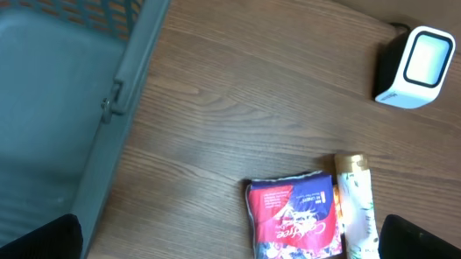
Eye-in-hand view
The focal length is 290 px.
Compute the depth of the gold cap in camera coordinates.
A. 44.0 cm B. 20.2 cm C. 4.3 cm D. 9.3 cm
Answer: A
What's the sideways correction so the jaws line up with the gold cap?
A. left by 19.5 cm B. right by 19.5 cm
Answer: B
